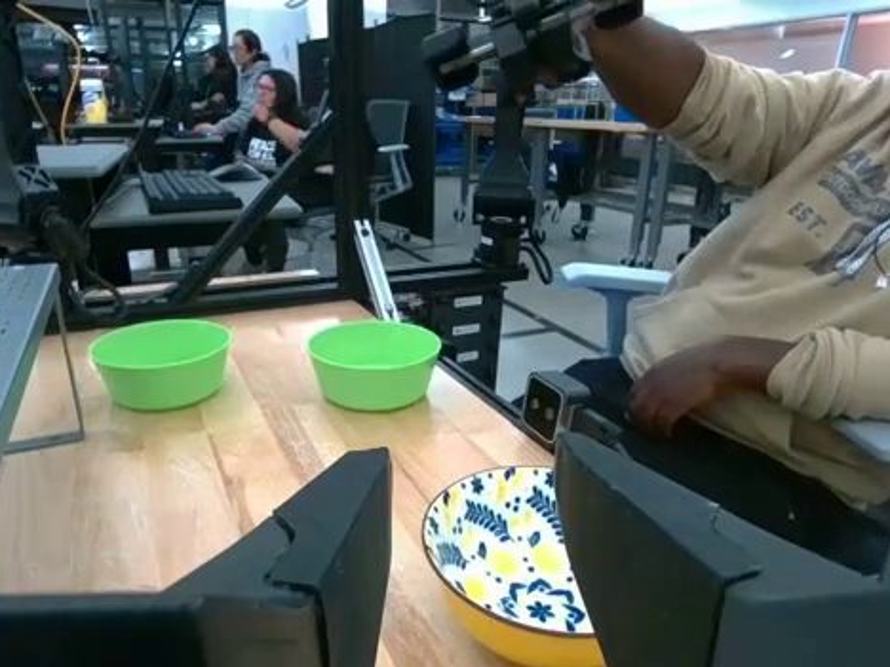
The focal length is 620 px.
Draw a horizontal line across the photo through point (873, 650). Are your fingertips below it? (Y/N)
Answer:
N
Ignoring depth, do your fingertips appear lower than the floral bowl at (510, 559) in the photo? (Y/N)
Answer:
N
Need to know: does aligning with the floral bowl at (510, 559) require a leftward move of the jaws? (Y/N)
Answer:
N
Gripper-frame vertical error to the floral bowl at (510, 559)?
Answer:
Down 17 cm
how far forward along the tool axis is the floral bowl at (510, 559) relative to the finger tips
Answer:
18 cm
